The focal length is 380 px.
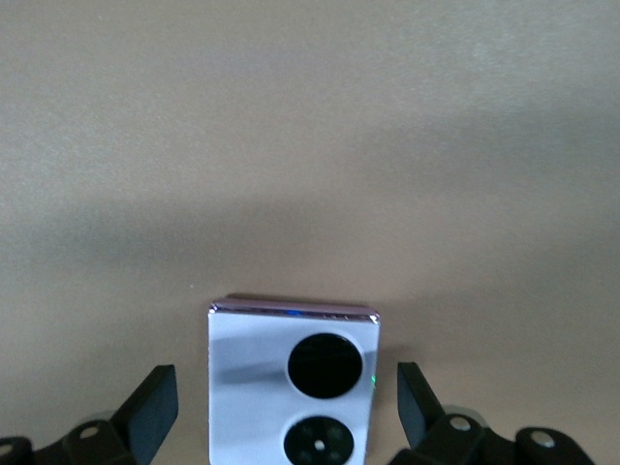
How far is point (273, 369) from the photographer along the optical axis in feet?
0.524

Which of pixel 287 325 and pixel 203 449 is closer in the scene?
pixel 287 325

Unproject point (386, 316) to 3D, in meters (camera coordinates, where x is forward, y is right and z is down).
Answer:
(0.173, 0.034, 0.038)

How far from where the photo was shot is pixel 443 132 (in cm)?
15.5

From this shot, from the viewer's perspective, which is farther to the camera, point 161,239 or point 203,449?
point 203,449

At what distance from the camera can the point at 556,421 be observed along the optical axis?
0.182 meters

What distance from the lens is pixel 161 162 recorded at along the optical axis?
160 mm

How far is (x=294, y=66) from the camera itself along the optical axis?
0.151 metres

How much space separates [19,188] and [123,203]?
45 mm

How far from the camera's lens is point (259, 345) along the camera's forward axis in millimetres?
158

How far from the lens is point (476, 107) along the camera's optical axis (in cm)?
15.3

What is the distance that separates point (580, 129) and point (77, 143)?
0.211m

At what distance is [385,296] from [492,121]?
87 mm

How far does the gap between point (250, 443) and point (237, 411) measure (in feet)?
0.056

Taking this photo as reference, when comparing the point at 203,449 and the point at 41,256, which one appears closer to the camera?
the point at 41,256

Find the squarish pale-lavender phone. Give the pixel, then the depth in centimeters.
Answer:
(291, 383), 16.1 centimeters

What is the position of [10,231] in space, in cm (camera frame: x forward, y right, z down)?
(16.6, -13.5, -0.1)

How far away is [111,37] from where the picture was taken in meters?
0.150
